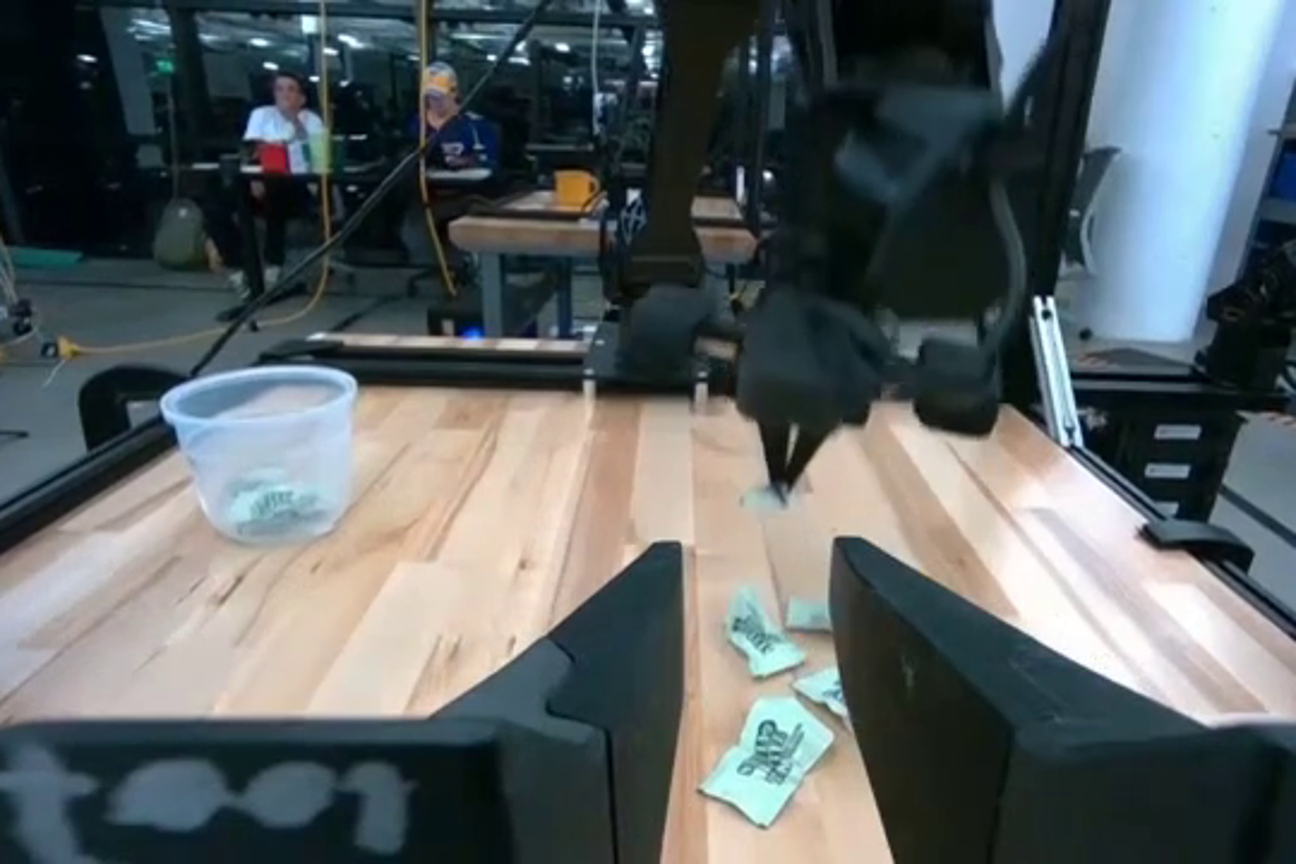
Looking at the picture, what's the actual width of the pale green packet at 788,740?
About 3.0 centimeters.
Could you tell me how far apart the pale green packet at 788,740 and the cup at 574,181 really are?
Straight line: 213.1 centimeters.
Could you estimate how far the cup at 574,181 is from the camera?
It's about 223.5 centimeters away.
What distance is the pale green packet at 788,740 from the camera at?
32.7 centimeters, roughly.
